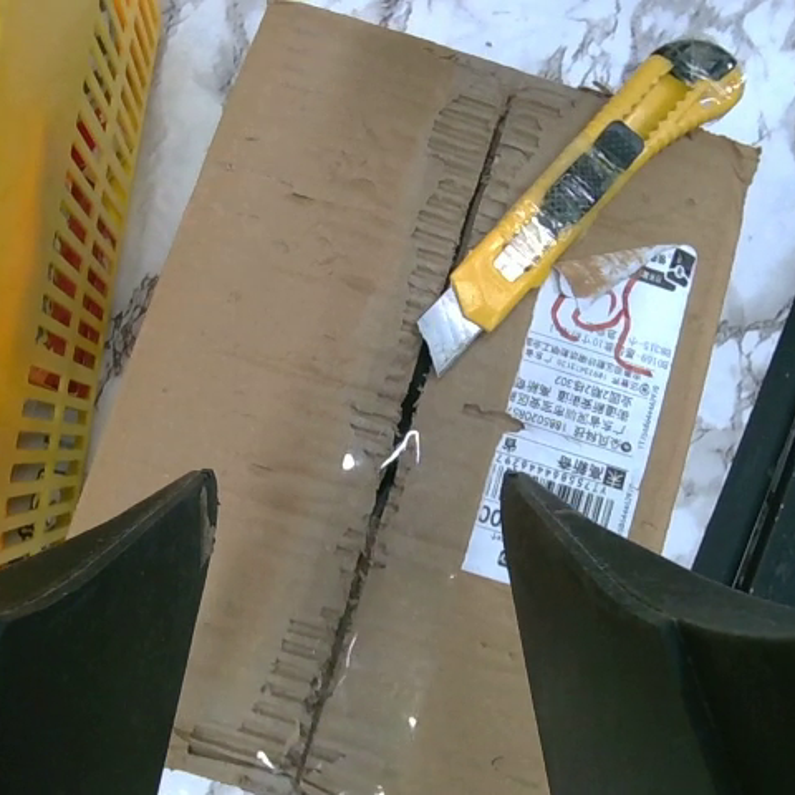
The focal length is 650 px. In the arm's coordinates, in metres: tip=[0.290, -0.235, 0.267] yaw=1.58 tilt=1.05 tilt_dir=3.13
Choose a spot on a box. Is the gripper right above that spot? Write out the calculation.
Box: pixel (355, 666)
Spot straight below the gripper: (360, 496)
Offset right in the image ≈ -0.001 m
Offset up in the image ≈ -0.053 m
Image right, in the arm's axes = (cos(yaw), sin(yaw)) = (cos(1.58), sin(1.58)) = (-0.009, 1.000)
Image up, in the arm's axes = (-sin(yaw), cos(yaw)) = (-1.000, -0.009)
Move = offset right × image right + offset up × image up = -0.001 × (-0.009, 1.000) + (-0.053) × (-1.000, -0.009) = (0.053, -0.001) m
Goal = tip + move = (0.290, -0.235) + (0.053, -0.001) = (0.343, -0.236) m
Distance to move = √(0.053² + (-0.001)²) = 0.053 m
Lined up (within 0.02 m)? 0.053 ≥ 0.02, so no
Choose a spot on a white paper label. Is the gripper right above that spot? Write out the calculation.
White paper label: pixel (598, 355)
Spot straight below the gripper: (360, 496)
Offset right in the image ≈ 0.080 m
Offset up in the image ≈ 0.046 m
Image right, in the arm's axes = (cos(yaw), sin(yaw)) = (cos(1.58), sin(1.58)) = (-0.009, 1.000)
Image up, in the arm's axes = (-sin(yaw), cos(yaw)) = (-1.000, -0.009)
Move = offset right × image right + offset up × image up = 0.080 × (-0.009, 1.000) + 0.046 × (-1.000, -0.009) = (-0.047, 0.080) m
Goal = tip + move = (0.290, -0.235) + (-0.047, 0.080) = (0.243, -0.155) m
Distance to move = √((-0.047)² + 0.080²) = 0.093 m
Lined up (within 0.02 m)? 0.093 ≥ 0.02, so no
